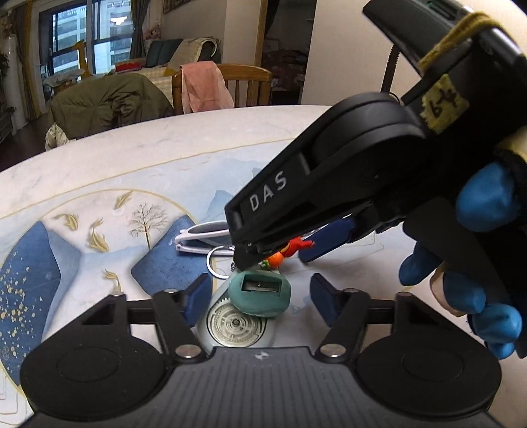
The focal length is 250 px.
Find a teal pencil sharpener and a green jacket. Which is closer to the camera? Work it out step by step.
Teal pencil sharpener: pixel (260, 293), depth ≈ 14.5 cm
Green jacket: pixel (109, 98), depth ≈ 82.4 cm
Compare the depths: 14.5 < 82.4
Answer: teal pencil sharpener
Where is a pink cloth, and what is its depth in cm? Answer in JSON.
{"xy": [204, 86], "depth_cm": 90.1}
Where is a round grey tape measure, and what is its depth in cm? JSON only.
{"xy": [235, 325], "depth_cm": 14.7}
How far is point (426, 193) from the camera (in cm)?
8.4
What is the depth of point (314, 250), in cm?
18.5
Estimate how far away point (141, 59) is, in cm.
317.4
